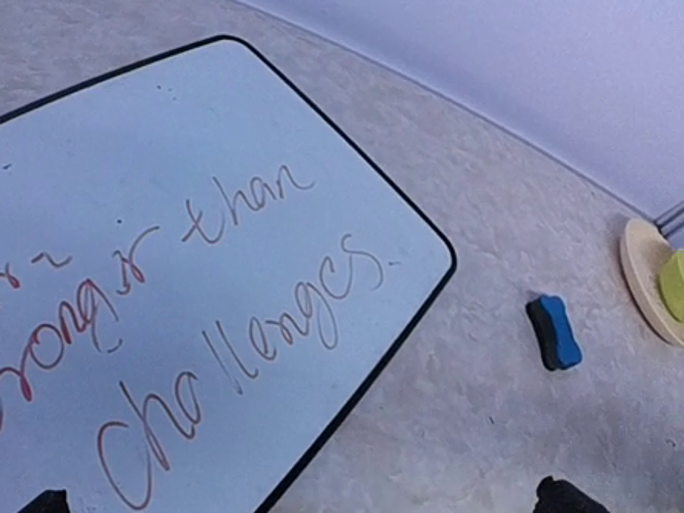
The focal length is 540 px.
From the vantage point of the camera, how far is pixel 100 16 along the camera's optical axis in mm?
406

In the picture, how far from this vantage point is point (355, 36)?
0.59 metres

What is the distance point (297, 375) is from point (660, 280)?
0.59 meters

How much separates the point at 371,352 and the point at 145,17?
347mm

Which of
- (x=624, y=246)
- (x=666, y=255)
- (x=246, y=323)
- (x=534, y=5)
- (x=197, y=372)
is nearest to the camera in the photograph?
(x=197, y=372)

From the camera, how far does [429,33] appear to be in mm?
586

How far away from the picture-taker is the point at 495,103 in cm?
66.9

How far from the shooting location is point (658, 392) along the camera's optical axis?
55.9cm

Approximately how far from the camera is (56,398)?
24.5 centimetres

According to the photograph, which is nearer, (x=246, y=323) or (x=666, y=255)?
(x=246, y=323)

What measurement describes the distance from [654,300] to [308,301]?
508 mm

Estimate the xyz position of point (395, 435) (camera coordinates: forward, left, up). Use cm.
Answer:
(34.7, -3.7, -11.8)

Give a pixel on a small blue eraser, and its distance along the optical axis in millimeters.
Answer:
(554,332), 466 millimeters

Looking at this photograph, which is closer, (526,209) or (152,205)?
(152,205)

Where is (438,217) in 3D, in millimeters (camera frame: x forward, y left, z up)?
(492, -89, 36)

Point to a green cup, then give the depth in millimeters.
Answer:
[670, 287], 648 millimeters

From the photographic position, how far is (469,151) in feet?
1.92

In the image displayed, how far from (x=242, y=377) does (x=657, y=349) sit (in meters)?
0.55

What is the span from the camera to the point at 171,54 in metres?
0.42
